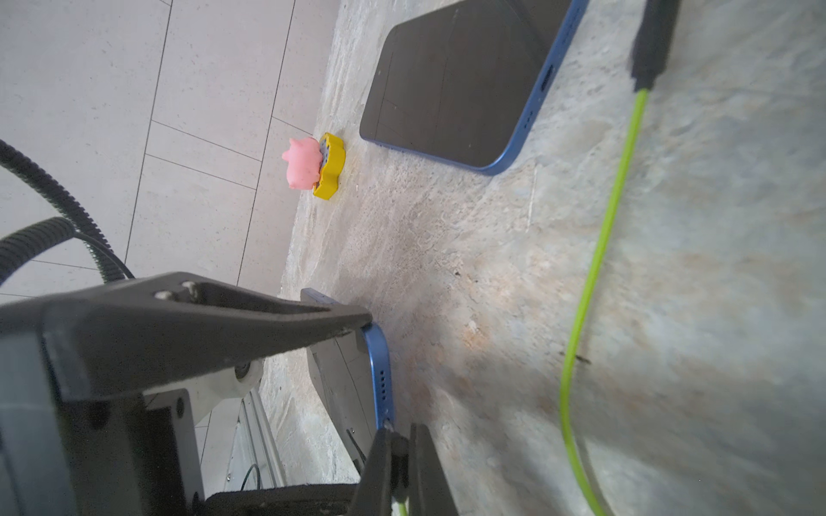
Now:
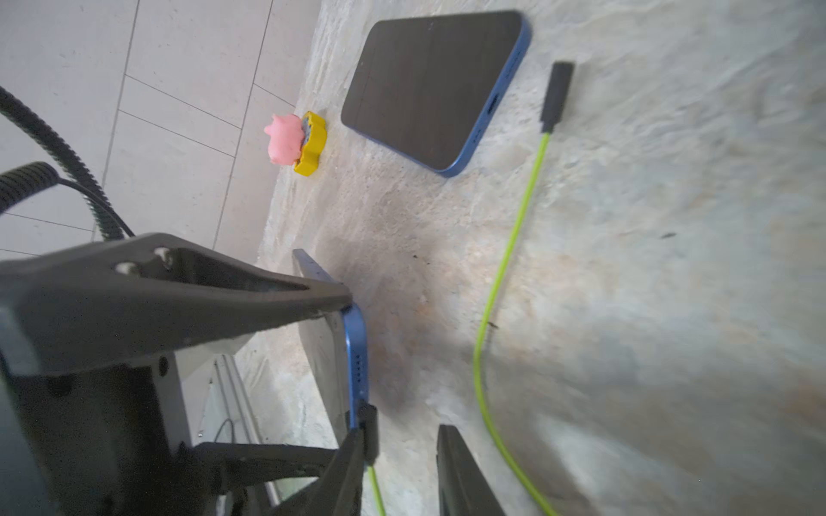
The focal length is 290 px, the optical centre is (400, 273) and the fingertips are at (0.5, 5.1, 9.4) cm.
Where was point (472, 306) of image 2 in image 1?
[544, 333]
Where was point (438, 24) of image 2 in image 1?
[464, 9]
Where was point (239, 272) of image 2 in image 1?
[261, 301]
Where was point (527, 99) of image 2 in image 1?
[595, 63]
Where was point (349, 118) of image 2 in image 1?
[368, 132]
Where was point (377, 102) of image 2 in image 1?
[399, 107]
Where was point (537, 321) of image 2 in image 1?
[657, 353]
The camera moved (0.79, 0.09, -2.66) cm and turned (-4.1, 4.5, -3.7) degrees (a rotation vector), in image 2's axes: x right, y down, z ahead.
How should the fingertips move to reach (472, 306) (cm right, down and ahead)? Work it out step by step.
Same point in image 1: (544, 333)
Lens distortion: small
Without the rotation = (544, 333) rotated by (4.1, -4.5, 3.7) degrees = (512, 318)
Disparity in x = 512 - 472 = 40 px
Pixels from centre = 512 - 400 = 112 px
Depth = (focal length * move right - pixels from centre * move ahead) / disparity = (290 * 0.79 - 112 * (-2.66)) / 40 = (229.1 - (-297.92)) / 40 = 527.02 / 40 = 13.2 cm
Right of the camera = (x - centre x) * depth / focal length = (472 - 400) * 13.2 / 290 = 3.3 cm
Down from the camera = (y - centre y) * depth / focal length = (306 - 273) * 13.2 / 290 = 1.5 cm
From the fingertips = (right, down, depth) - fingertips = (3.3, 1.5, 13.2) - (0.5, 5.1, 9.4) = (2.8, -3.6, 3.8) cm
Between the fingers? no
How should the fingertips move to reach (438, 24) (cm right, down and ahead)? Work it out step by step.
Same point in image 1: (464, 9)
Lens distortion: small
Without the rotation = (464, 9) rotated by (4.1, -4.5, 3.7) degrees = (463, -22)
Disparity in y = -22 - 24 = -46 px
Pixels from centre = -22 - 273 = -295 px
Depth = (focal length * move down - pixels from centre * move ahead) / disparity = (290 * 0.09 - (-295) * (-2.66)) / (-46) = (26.1 - 784.7) / (-46) = -758.6 / (-46) = 16.5 cm
Right of the camera ~ 2.2 cm
Down from the camera ~ -13.3 cm
From the fingertips = (right, down, depth) - fingertips = (2.2, -13.3, 16.5) - (0.5, 5.1, 9.4) = (1.7, -18.4, 7.1) cm
Between the fingers? no
